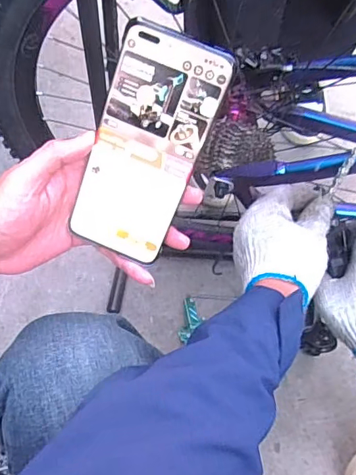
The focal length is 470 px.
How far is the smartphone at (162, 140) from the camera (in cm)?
33.3
